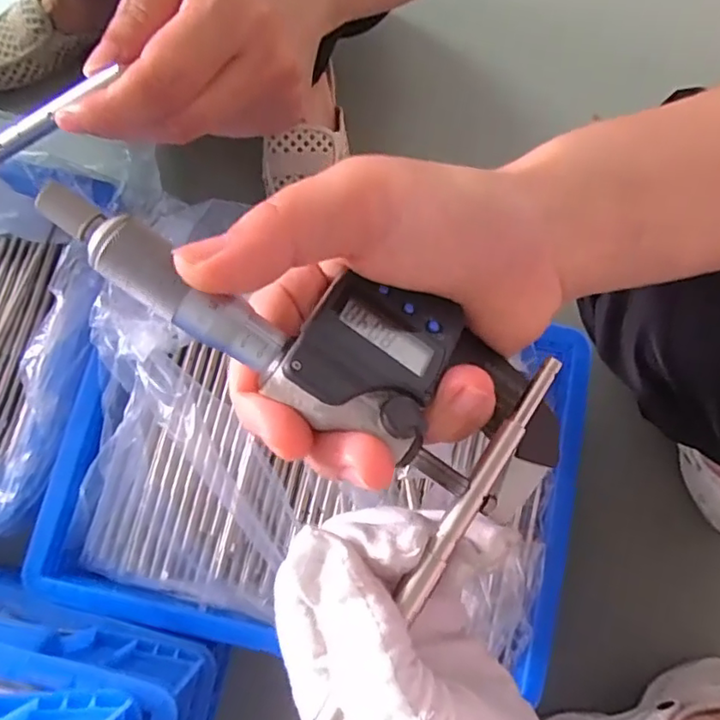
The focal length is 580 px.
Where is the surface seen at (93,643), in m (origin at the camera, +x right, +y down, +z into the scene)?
(-0.199, 0.211, 0.431)

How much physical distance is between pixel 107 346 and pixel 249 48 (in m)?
0.27

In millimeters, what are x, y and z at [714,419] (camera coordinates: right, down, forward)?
(201, 34, 327)

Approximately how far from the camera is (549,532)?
0.46 meters

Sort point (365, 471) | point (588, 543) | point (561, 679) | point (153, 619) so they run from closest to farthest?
point (365, 471) → point (153, 619) → point (561, 679) → point (588, 543)

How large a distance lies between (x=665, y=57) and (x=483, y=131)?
23.4cm

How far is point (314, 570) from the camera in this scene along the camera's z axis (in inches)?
6.42

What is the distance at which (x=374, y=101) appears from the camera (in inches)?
28.37

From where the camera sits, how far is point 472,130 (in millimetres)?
763

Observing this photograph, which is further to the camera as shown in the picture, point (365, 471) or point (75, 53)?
point (75, 53)

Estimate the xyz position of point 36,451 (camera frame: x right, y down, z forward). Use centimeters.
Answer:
(-25.5, 7.2, 45.4)

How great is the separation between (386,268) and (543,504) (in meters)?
0.36

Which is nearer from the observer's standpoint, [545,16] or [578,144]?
[578,144]

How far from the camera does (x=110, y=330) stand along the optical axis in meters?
0.41

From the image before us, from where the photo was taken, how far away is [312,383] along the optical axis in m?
0.15

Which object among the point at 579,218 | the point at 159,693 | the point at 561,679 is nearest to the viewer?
the point at 579,218

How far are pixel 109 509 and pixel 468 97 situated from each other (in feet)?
2.07

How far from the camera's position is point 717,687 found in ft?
1.59

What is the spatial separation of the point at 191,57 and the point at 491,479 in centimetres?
16.3

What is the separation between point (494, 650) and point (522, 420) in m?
0.34

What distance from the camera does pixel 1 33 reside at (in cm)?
59.8

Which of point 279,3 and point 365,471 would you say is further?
point 279,3

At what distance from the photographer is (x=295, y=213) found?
0.14 metres
